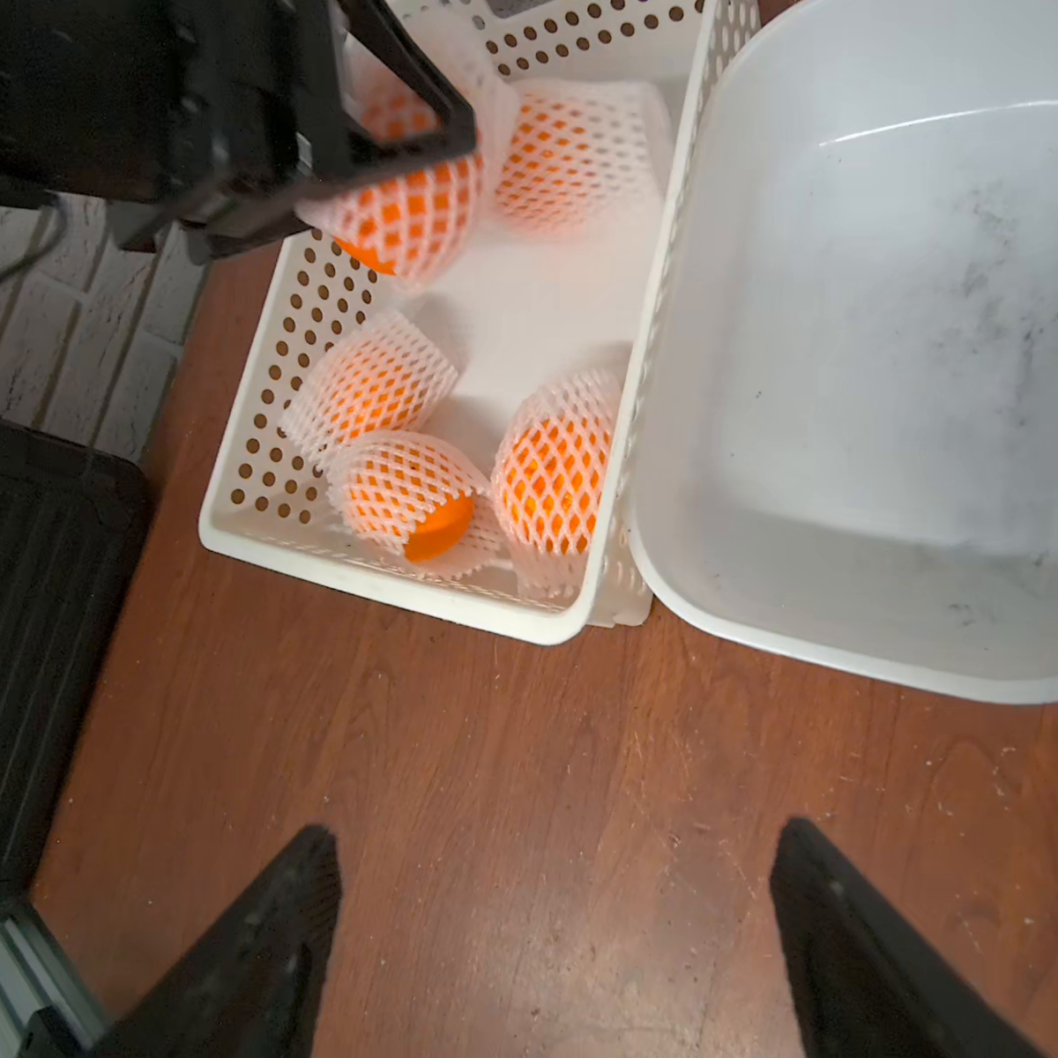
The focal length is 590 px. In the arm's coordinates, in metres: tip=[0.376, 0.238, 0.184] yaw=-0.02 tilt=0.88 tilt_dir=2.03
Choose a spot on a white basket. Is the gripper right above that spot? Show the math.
White basket: at (520, 336)
Spot straight below the gripper: (768, 771)
Offset right in the image: about -0.121 m
Offset up in the image: about 0.219 m
Image right, in the arm's axes = (cos(yaw), sin(yaw)) = (cos(-0.02), sin(-0.02)) = (1.000, -0.020)
Image up, in the arm's axes = (-sin(yaw), cos(yaw)) = (0.020, 1.000)
Move = offset right * image right + offset up * image up = -0.121 * (1.000, -0.020) + 0.219 * (0.020, 1.000) = (-0.117, 0.221) m
Goal = tip + move = (0.376, 0.238) + (-0.117, 0.221) = (0.259, 0.459) m
Length of the move = sqrt((-0.117)^2 + 0.221^2) = 0.250 m
Lined up (within 0.02 m)? 0.250 >= 0.02, so no
